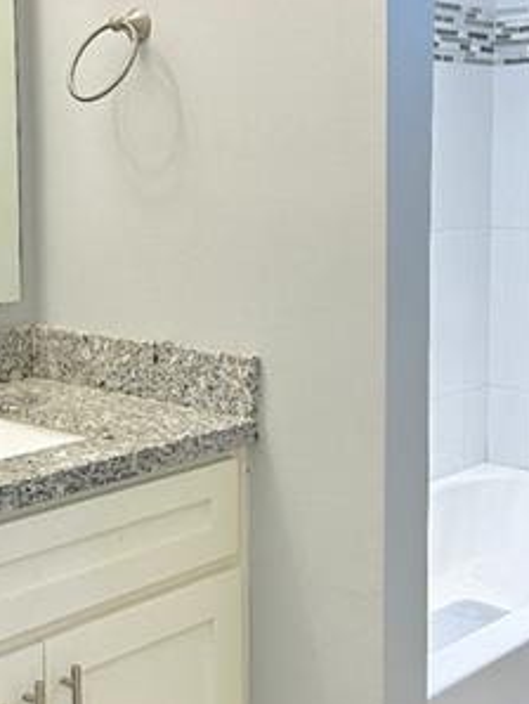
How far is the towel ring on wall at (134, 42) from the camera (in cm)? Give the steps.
Edge pixels: (142, 11), (73, 102)
Physical size: about 19.5 cm
Size in pixels = sqrt((142 - 73)^2 + (102 - 11)^2) = 114 px
Focal length: about 1280 px
Distance = focal length * physical size / size in pixels = 1280 * 19.5 / 114 = 218.9 cm
